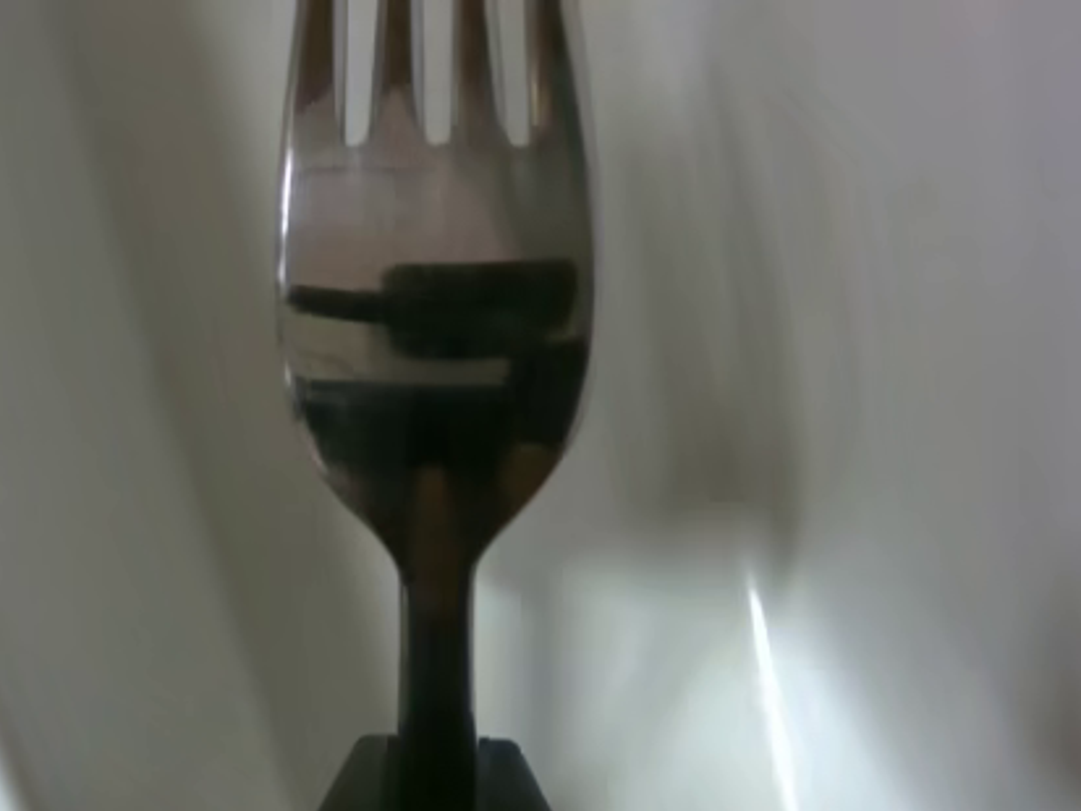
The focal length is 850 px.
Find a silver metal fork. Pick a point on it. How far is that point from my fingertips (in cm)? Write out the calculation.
Where the fingertips would meet: at (427, 779), depth ≈ 9.5 cm
Silver metal fork: at (433, 231), depth ≈ 8.3 cm
Ahead = object depth − fingertip depth = 8.3 − 9.5 = -1.2 cm
Right of the fingertips ≈ 0.1 cm
Down from the fingertips ≈ -5.8 cm
Total distance = √(ahead² + right² + down²) = √((-1.2)² + 0.1² + (-5.8)²) = 5.9 cm
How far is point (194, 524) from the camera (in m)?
0.116
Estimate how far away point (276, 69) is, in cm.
10.6
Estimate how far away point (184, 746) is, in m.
0.122
